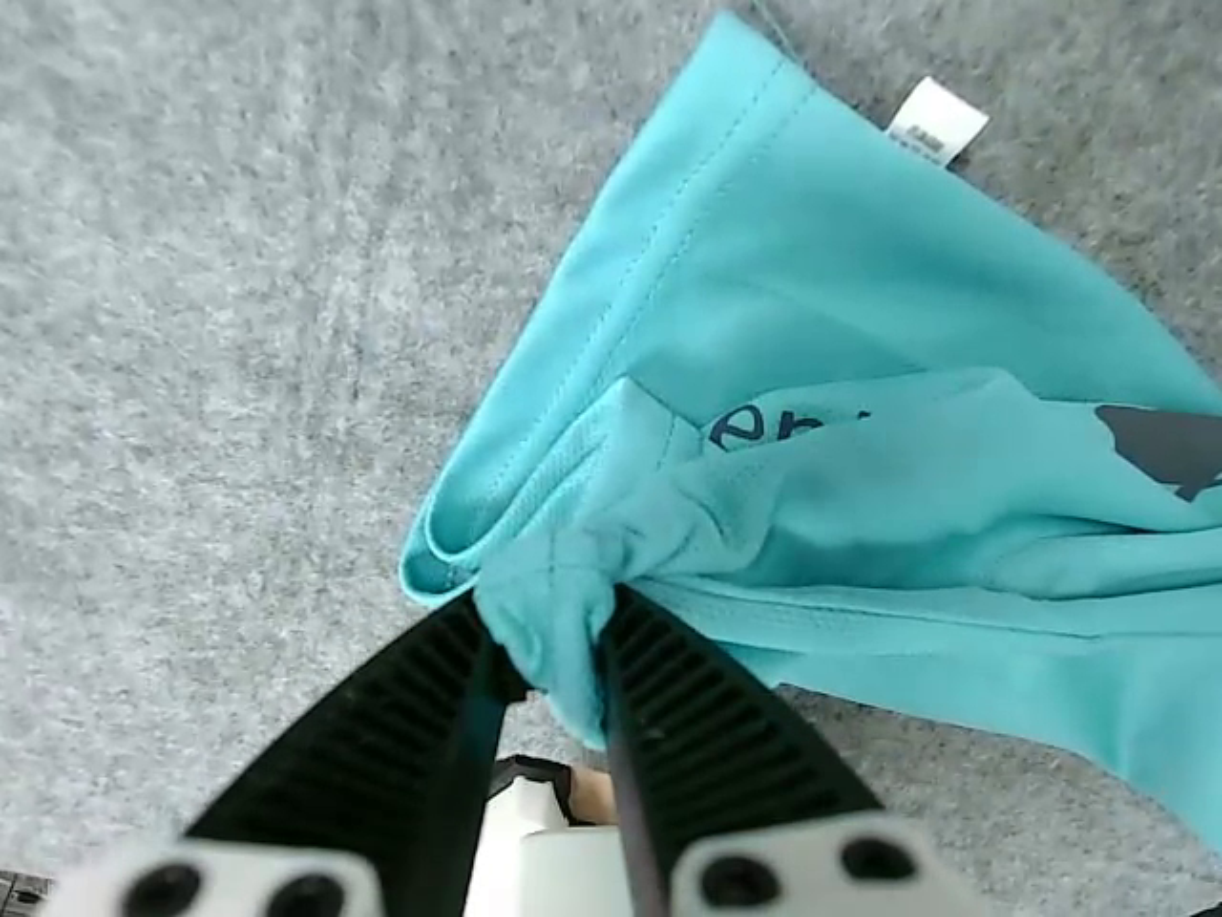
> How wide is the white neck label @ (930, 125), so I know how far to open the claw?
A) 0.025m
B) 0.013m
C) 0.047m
B
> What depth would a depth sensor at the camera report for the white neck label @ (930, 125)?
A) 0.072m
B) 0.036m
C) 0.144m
C
